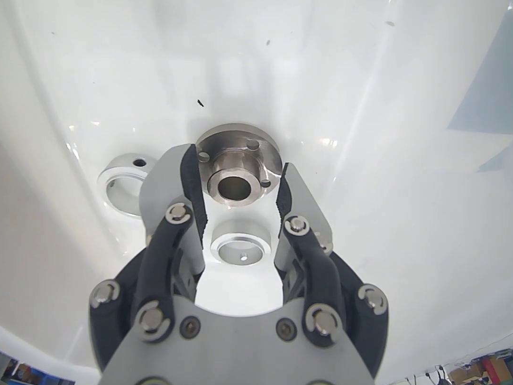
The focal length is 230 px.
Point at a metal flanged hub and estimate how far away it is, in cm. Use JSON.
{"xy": [239, 160], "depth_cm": 12.1}
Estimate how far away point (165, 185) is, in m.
0.097
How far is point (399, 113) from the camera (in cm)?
11.8
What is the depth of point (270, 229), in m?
0.184
